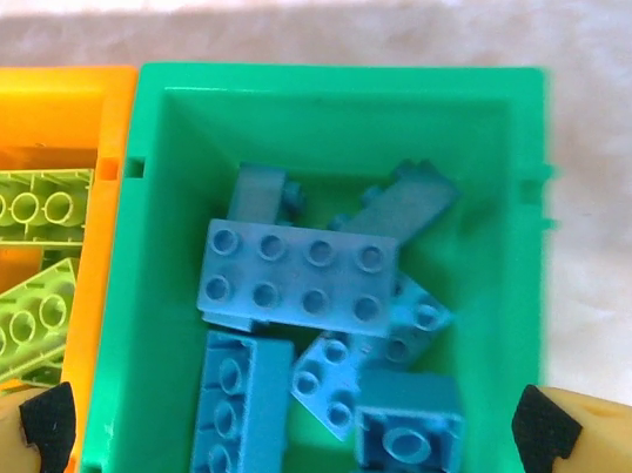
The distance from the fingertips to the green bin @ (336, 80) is 0.09 meters.
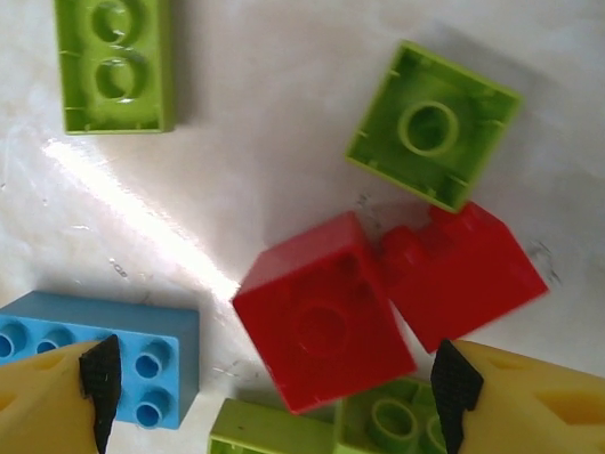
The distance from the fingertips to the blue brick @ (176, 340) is 0.05 meters.
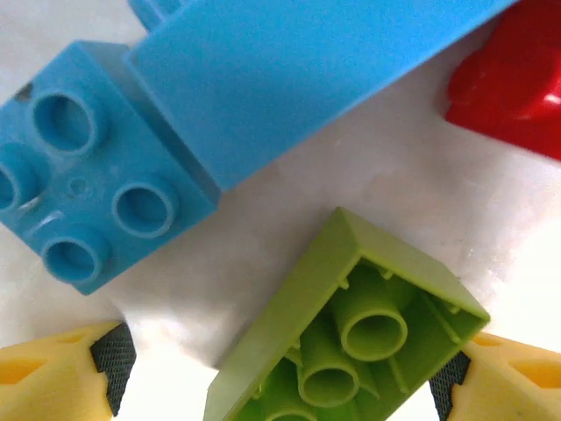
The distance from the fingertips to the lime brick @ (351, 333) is 0.03 meters.
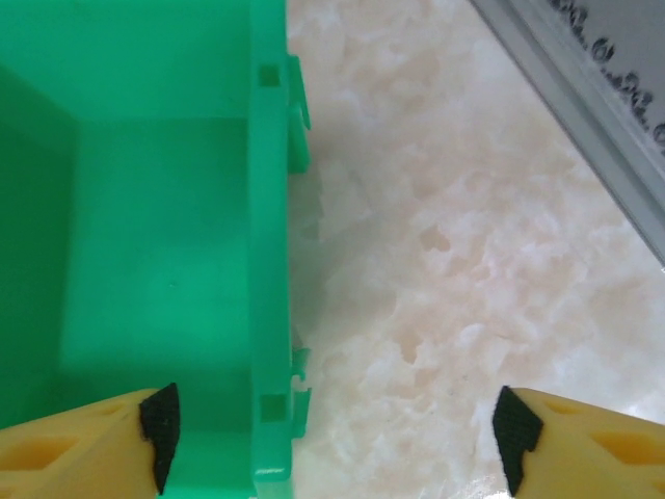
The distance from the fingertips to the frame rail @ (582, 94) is 0.19 meters.
